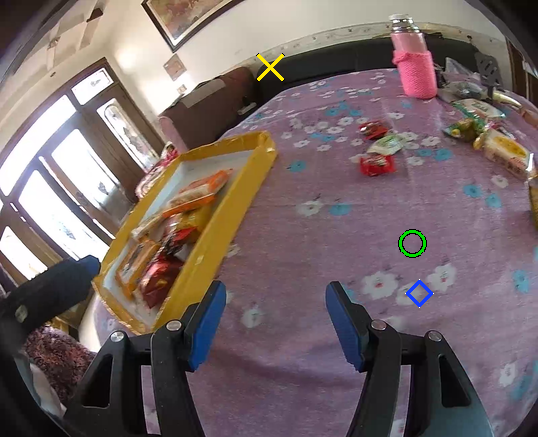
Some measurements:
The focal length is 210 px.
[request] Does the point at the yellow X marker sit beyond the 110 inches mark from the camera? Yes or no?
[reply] no
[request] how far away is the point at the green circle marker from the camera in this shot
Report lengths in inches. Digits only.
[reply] 5.5
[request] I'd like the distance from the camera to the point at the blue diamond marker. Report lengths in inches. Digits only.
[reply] 4.5
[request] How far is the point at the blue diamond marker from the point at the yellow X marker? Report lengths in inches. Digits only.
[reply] 70.3
